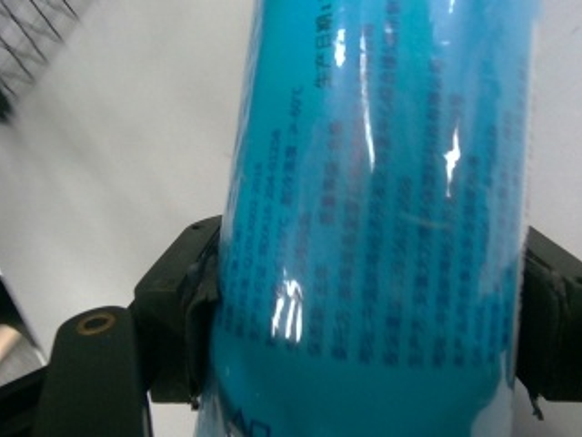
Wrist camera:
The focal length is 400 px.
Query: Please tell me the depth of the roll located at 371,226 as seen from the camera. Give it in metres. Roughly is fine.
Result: 0.06m
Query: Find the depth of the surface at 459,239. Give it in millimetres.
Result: 57mm
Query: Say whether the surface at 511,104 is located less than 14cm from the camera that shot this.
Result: yes
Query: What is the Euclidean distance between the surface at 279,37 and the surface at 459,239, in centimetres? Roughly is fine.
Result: 4cm
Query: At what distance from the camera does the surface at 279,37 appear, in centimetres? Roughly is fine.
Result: 7cm
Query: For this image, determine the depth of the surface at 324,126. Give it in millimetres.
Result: 59mm
